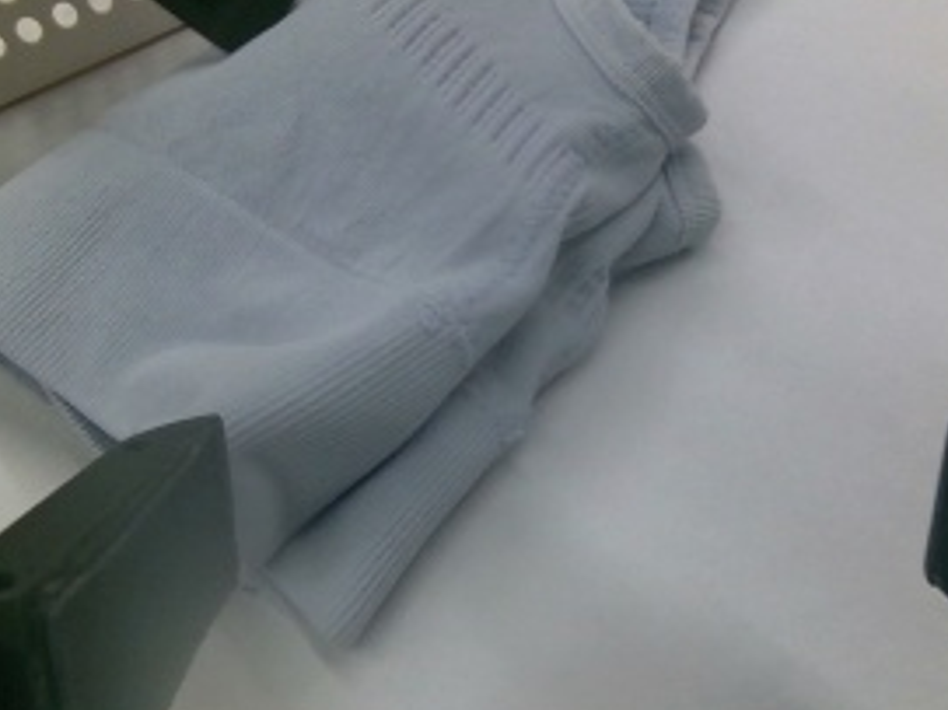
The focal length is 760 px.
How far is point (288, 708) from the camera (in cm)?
13.9
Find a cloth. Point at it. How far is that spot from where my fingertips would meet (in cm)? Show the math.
Where the fingertips would meet: pixel (569, 452), depth: about 11.2 cm
Cloth: pixel (236, 264), depth: about 16.1 cm
Ahead = object depth - fingertip depth = 16.1 - 11.2 = 4.9 cm
Right of the fingertips: about -6.7 cm
Down from the fingertips: about -3.6 cm
Total distance = sqrt(ahead^2 + right^2 + down^2) = sqrt(4.9^2 + (-6.7)^2 + (-3.6)^2) = 9.0 cm
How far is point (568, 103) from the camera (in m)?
0.166
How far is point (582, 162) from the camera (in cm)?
16.2
